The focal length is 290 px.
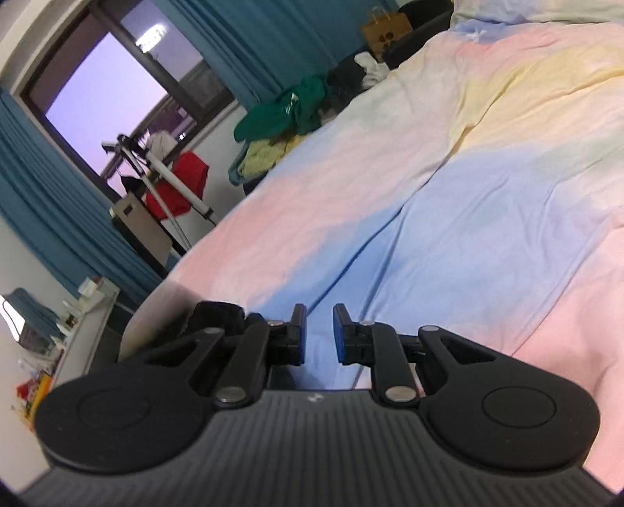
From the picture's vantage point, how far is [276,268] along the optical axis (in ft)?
1.295

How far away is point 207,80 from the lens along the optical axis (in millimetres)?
1614

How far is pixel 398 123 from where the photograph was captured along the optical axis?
46.0 centimetres

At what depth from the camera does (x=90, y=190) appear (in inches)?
59.58

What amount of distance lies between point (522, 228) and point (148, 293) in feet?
7.289

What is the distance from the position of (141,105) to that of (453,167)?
209.2 centimetres

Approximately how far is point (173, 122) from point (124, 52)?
0.713m

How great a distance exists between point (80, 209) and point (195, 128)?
1013 mm

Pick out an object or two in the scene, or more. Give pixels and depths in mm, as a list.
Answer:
- red garment (191, 172): 1364 mm
- pastel bedsheet (467, 195): 255 mm

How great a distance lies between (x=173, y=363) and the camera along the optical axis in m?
0.076

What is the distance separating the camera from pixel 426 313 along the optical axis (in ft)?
0.674

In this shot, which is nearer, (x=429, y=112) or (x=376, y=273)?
(x=376, y=273)

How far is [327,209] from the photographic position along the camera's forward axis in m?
0.411

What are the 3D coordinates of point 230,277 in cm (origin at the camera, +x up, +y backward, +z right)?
(-4.8, -47.6, -14.6)

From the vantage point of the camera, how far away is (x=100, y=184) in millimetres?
1671

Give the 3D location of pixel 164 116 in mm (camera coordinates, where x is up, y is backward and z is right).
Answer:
(919, -1661, -1055)

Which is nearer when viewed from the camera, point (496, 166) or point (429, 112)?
point (496, 166)

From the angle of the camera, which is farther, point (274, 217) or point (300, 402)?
point (274, 217)
